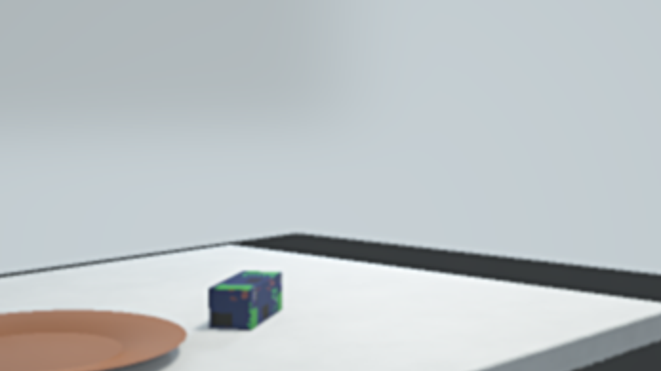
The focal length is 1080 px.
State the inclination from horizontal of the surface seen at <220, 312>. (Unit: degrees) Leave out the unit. 90
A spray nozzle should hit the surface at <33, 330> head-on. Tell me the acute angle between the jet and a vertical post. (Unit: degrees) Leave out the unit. 7
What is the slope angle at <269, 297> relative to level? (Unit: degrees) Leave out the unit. 90
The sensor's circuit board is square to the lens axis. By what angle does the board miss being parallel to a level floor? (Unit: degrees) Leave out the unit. 85
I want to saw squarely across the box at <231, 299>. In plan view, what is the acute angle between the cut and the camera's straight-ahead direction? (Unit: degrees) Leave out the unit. 76
